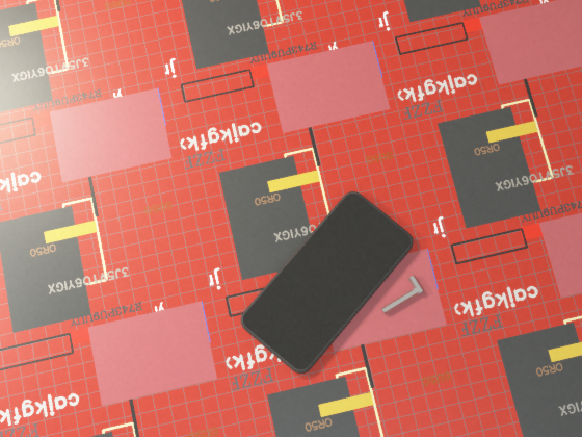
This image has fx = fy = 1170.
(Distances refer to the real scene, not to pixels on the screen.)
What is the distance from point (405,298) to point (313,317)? About 7.5 cm
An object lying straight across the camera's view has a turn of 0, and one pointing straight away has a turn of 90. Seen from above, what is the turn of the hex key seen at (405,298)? About 31 deg
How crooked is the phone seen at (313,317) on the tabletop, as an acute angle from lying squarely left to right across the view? About 49 deg
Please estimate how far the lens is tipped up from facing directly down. About 15 deg
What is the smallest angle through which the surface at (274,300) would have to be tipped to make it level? About 0 deg
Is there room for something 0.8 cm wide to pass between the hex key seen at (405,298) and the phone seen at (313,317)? Yes
